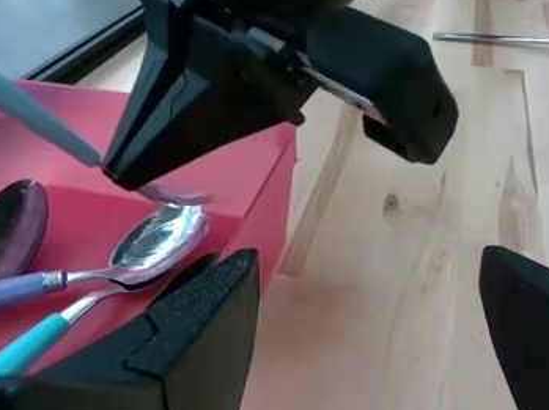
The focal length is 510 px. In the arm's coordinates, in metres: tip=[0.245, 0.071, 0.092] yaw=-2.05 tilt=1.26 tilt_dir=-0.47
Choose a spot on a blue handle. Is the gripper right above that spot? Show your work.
Blue handle: at (24, 352)
Going straight down, the gripper lands: below the picture
Offset right in the picture ≈ -0.134 m
Offset up in the picture ≈ 0.043 m
Picture right, in the arm's axes = (cos(yaw), sin(yaw)) = (cos(-2.05), sin(-2.05)) = (-0.461, -0.887)
Picture up, in the arm's axes = (-sin(yaw), cos(yaw)) = (0.887, -0.461)
Move = offset right · picture right + offset up · picture up = -0.134 · (-0.461, -0.887) + 0.043 · (0.887, -0.461) = (0.100, 0.099) m
Goal = tip + move = (0.245, 0.071) + (0.100, 0.099) = (0.345, 0.170) m
Length of the move = √(0.100² + 0.099²) = 0.141 m
Lined up (within 0.02 m)? 0.141 ≥ 0.02, so no
